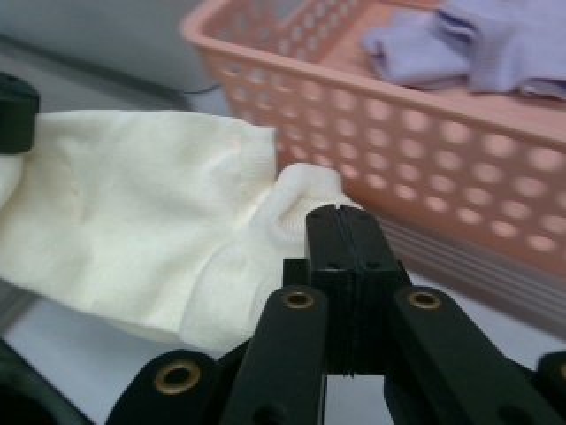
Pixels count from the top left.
How much farther away does the pink basket at pixel column 496, row 167 sit than the point at column 407, row 298? -> 0.066m.
Quick one: depth of the sock at pixel column 133, row 220? -> 0.146m.
Of the two, the point at column 53, row 319 and the cuff at pixel column 306, row 188, which is closest to the camera? -> The cuff at pixel column 306, row 188.
